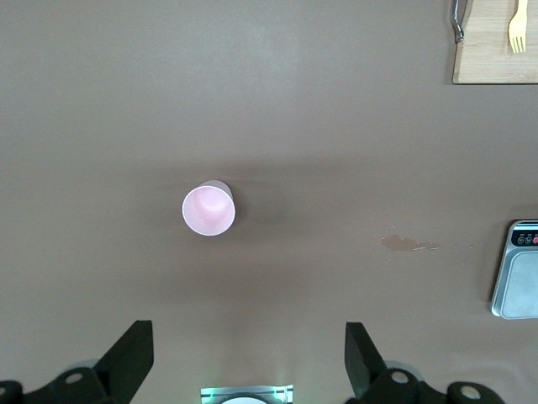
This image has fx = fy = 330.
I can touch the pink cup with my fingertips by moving 9.7 centimeters left, 2.8 centimeters up and 38.6 centimeters forward.
